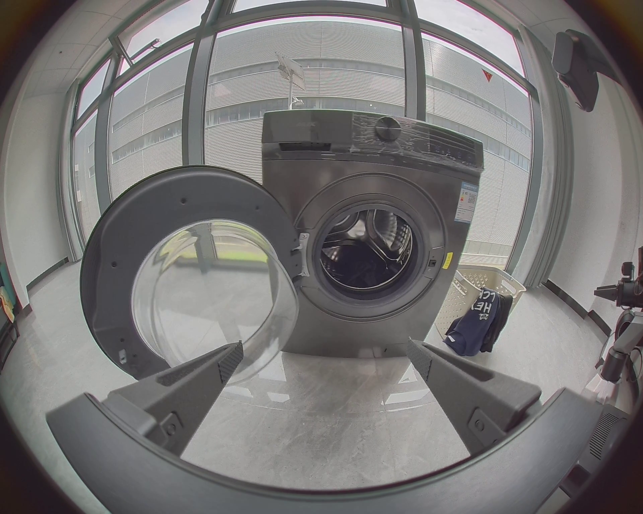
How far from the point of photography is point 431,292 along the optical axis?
50.0 cm

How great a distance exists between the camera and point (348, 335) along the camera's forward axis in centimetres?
59.2

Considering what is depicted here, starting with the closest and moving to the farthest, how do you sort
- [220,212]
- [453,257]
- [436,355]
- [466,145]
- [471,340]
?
[436,355] < [220,212] < [466,145] < [453,257] < [471,340]

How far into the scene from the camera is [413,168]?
358 millimetres

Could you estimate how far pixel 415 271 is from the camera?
478 millimetres

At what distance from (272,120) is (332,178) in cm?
20.0

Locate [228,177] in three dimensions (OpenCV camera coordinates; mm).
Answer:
(-147, -125, 241)

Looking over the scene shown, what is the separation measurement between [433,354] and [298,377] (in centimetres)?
67.2

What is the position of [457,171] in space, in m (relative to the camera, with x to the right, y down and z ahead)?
(0.347, -0.217, 0.344)

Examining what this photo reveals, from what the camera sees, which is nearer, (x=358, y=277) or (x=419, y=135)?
(x=419, y=135)

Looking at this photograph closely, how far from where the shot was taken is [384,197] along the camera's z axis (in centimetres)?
40.3

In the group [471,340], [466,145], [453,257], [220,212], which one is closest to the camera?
[220,212]

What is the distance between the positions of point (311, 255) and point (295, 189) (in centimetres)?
18.1

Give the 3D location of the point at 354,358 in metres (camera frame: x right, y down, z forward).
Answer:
(0.138, 0.422, 0.653)

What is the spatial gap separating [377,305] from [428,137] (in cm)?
49.5

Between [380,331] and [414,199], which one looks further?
[380,331]

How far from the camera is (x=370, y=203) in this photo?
0.406m

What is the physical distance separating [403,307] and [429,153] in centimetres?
45.8

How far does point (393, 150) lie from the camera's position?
341 mm

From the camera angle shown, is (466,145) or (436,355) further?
(466,145)

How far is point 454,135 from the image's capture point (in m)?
0.311

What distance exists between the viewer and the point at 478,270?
73.5 centimetres

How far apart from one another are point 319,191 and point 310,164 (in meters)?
0.068
